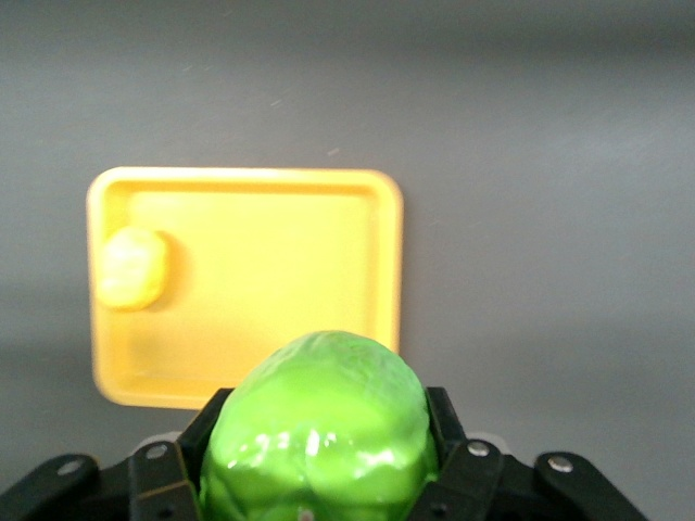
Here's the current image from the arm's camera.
Is it the spot at [202, 375] or the spot at [116, 290] that's closer to the camera? Answer in JSON.
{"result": "spot at [116, 290]"}

Give the depth of the spot at [337, 325] relative to the camera. Use m. Answer in JSON.
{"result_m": 0.469}

Depth check: which is nearer the camera, the spot at [28, 484] or the spot at [97, 80]? Answer in JSON.
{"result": "spot at [28, 484]"}

Which is the more faraway one, the spot at [558, 457] or the spot at [561, 350]? Answer in JSON.
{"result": "spot at [561, 350]"}

